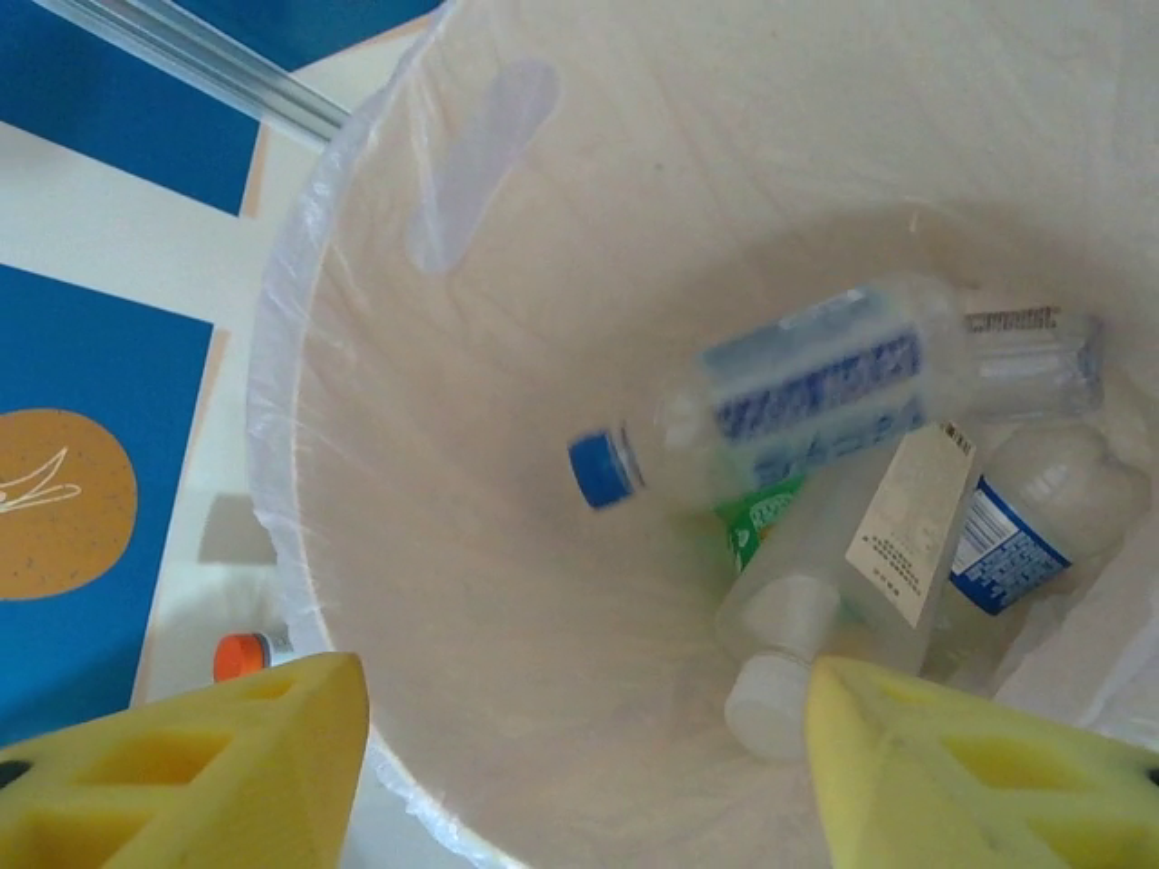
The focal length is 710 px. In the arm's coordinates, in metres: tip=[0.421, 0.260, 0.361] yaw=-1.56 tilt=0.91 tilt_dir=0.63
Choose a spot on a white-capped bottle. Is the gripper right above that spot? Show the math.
White-capped bottle: at (797, 661)
Going straight down, the gripper lands at: (908, 641)
Error right in the picture ~ -0.026 m
Error up in the picture ~ -0.006 m
Picture right, in the arm's axes = (cos(yaw), sin(yaw)) = (cos(-1.56), sin(-1.56)) = (0.011, -1.000)
Picture up, in the arm's axes = (-sin(yaw), cos(yaw)) = (1.000, 0.011)
Move = error right * picture right + error up * picture up = -0.026 * (0.011, -1.000) + (-0.006) * (1.000, 0.011) = (-0.006, 0.026) m
Target = tip + move = (0.421, 0.260) + (-0.006, 0.026) = (0.415, 0.286) m
Distance to move = sqrt((-0.006)**2 + 0.026**2) = 0.027 m
Lined up (within 0.02 m)? 0.027 >= 0.02, so no
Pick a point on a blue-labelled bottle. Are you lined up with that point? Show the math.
Blue-labelled bottle: at (1007, 534)
Going straight down, the gripper lands at: (908, 641)
Error right in the picture ~ 0.020 m
Error up in the picture ~ 0.043 m
Picture right, in the arm's axes = (cos(yaw), sin(yaw)) = (cos(-1.56), sin(-1.56)) = (0.011, -1.000)
Picture up, in the arm's axes = (-sin(yaw), cos(yaw)) = (1.000, 0.011)
Move = error right * picture right + error up * picture up = 0.020 * (0.011, -1.000) + 0.043 * (1.000, 0.011) = (0.043, -0.020) m
Target = tip + move = (0.421, 0.260) + (0.043, -0.020) = (0.464, 0.240) m
Distance to move = sqrt(0.043**2 + (-0.020)**2) = 0.047 m
Lined up (within 0.02 m)? 0.047 >= 0.02, so no
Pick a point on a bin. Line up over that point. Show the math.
Bin: at (453, 598)
Going straight down, the gripper lands at: (908, 641)
Error right in the picture ~ -0.135 m
Error up in the picture ~ 0.013 m
Picture right, in the arm's axes = (cos(yaw), sin(yaw)) = (cos(-1.56), sin(-1.56)) = (0.011, -1.000)
Picture up, in the arm's axes = (-sin(yaw), cos(yaw)) = (1.000, 0.011)
Move = error right * picture right + error up * picture up = -0.135 * (0.011, -1.000) + 0.013 * (1.000, 0.011) = (0.012, 0.135) m
Target = tip + move = (0.421, 0.260) + (0.012, 0.135) = (0.433, 0.395) m
Distance to move = sqrt(0.012**2 + 0.135**2) = 0.136 m
Lined up before the move (within 0.02 m)? 0.136 >= 0.02, so no
